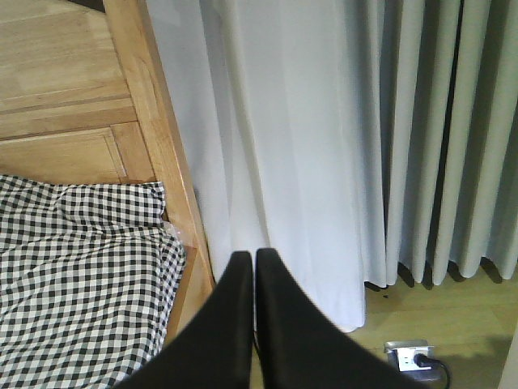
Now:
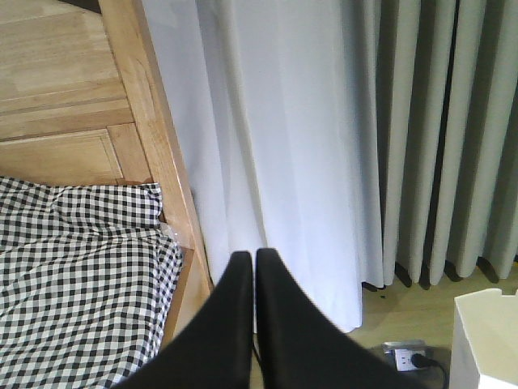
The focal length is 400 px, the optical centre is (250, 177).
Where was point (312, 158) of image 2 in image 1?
[315, 157]
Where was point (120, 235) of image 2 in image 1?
[123, 233]
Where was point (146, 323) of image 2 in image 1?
[149, 321]
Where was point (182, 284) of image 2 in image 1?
[185, 283]
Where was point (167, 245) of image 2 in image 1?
[170, 244]
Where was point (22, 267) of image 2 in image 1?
[25, 265]
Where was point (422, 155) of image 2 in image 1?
[426, 154]
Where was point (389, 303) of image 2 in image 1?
[392, 303]
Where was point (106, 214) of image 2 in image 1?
[109, 212]
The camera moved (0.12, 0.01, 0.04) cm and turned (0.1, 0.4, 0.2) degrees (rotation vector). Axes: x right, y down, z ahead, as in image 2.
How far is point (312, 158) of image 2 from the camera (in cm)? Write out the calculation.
In image 1: (315, 157)
Lens distortion: small
Without the rotation = (315, 157) rotated by (-0.1, -0.4, -0.2) degrees = (312, 157)
Parallax in y = 157 - 158 = -1 px, too small to triangulate
Depth by eye ≈ 96.9 cm
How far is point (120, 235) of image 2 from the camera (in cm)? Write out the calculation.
In image 1: (123, 233)
Lens distortion: small
Without the rotation = (123, 233) rotated by (-0.1, -0.4, -0.2) degrees = (120, 234)
Parallax in y = 234 - 235 = -1 px, too small to triangulate
Depth by eye ≈ 85.6 cm
